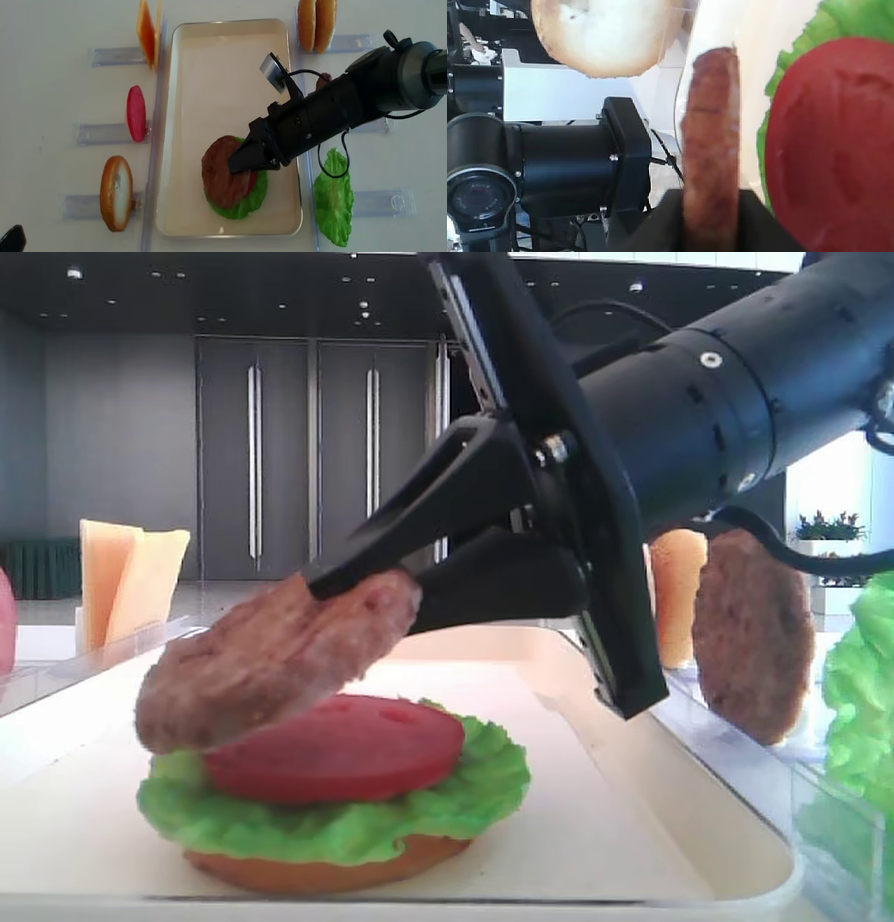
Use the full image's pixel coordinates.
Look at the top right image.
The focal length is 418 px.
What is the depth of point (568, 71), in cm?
91.3
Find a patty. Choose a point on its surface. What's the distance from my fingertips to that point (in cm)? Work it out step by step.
Where the fingertips would meet: at (708, 215), depth ≈ 12.2 cm
Patty: at (709, 135), depth ≈ 9.2 cm
Forward = object depth − fingertip depth = 9.2 − 12.2 = -3.0 cm
Right of the fingertips ≈ 0.0 cm
Down from the fingertips ≈ -2.4 cm
Straight-line distance = √(forward² + right² + down²) = √((-3.0)² + 0.0² + (-2.4)²) = 3.8 cm
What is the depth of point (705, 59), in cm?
9.9
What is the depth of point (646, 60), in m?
0.30
